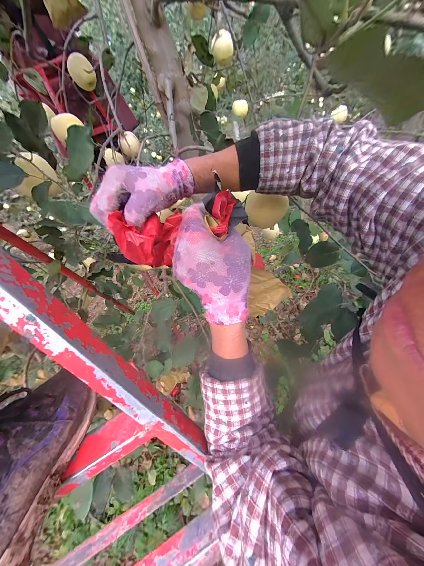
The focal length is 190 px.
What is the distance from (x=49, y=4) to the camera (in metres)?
0.584

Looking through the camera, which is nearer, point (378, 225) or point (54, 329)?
point (54, 329)

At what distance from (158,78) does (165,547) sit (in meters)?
1.166

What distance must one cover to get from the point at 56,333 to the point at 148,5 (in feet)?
2.980

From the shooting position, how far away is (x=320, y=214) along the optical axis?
11.70 inches

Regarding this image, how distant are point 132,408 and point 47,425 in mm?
92

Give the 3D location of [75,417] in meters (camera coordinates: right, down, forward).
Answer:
(-0.162, 0.159, 0.224)

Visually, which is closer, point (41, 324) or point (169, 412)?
point (41, 324)

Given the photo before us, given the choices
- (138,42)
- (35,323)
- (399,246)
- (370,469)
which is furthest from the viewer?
(138,42)

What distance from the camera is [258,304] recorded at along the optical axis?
1.078ft

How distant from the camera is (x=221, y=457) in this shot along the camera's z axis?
0.235 m

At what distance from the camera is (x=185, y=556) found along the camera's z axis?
30.4 cm

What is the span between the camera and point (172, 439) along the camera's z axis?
0.231 m

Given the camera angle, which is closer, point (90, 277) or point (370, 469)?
point (370, 469)

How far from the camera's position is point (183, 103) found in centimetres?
68.2

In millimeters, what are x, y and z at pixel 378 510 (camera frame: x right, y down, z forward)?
(104, 142, 118)

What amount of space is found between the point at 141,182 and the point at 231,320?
199 mm

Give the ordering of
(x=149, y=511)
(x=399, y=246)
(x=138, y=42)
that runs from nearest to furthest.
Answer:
(x=399, y=246)
(x=149, y=511)
(x=138, y=42)

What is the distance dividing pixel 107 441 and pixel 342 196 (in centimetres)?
41.8

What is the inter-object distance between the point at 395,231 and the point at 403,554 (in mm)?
261

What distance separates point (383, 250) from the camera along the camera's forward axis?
0.250 m

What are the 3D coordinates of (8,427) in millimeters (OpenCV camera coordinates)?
(-199, 141, 185)

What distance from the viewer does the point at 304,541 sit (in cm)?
12.5
